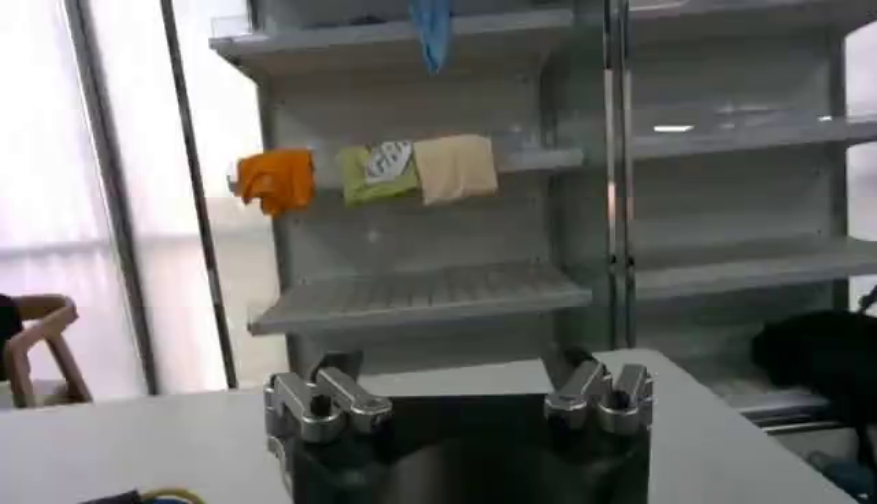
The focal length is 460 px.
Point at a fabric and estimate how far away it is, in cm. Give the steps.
Location: (455, 158)
Endpoints: (418, 174), (493, 162)
Size in pixels = √((493 - 418)² + (174 - 162)²) = 76 px
Actual size ≈ 18.7 cm
Distance from the camera = focal length × actual size / size in pixels = 460 × 18.7 / 76 = 113.2 cm
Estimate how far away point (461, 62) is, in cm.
135.9
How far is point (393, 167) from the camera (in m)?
1.12
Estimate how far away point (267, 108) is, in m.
1.49
